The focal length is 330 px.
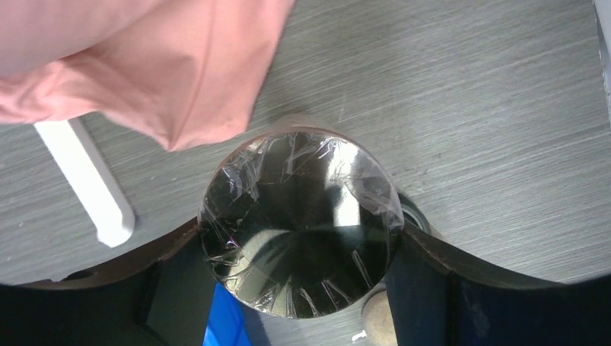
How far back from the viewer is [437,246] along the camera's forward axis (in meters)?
0.096

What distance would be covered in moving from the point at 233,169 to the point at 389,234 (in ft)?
0.188

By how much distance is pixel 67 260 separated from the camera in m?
0.346

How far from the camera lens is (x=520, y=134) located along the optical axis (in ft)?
1.017

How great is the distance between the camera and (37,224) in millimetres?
339

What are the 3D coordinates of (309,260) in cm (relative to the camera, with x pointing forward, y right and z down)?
(11.1, 0.1, 2.9)

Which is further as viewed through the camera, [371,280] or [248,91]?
[248,91]

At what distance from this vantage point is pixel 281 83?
1.006 ft

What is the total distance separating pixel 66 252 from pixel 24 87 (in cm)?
19.0

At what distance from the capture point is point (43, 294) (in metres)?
0.047

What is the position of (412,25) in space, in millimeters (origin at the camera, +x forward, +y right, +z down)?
(294, 96, -133)

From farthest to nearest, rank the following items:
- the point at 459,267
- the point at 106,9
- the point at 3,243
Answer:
the point at 3,243, the point at 106,9, the point at 459,267

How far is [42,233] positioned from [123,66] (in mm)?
211

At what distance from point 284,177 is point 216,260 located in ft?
0.123

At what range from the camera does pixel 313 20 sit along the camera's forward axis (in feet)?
0.969

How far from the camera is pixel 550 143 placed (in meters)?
0.311

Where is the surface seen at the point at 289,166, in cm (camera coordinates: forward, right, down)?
(11.1, -0.5, -0.2)

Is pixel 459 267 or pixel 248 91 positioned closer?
pixel 459 267

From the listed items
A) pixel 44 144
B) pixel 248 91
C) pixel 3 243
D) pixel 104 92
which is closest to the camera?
pixel 104 92

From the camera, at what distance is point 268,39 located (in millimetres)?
284

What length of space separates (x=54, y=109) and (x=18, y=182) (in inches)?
5.62

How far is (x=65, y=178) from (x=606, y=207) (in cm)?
54.0

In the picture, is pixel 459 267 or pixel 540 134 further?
pixel 540 134
